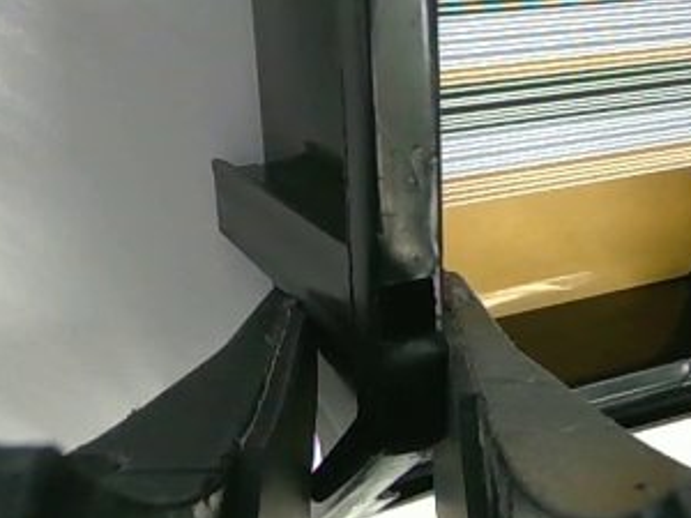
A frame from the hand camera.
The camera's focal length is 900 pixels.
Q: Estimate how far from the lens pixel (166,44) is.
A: About 15.8 cm
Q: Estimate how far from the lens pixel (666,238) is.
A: About 19.0 cm
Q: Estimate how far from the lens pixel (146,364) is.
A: About 17.2 cm
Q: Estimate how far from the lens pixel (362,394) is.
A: About 11.1 cm
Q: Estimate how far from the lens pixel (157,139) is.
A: About 16.2 cm
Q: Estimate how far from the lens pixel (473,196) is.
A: About 13.7 cm
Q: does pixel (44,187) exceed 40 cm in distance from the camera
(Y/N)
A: N
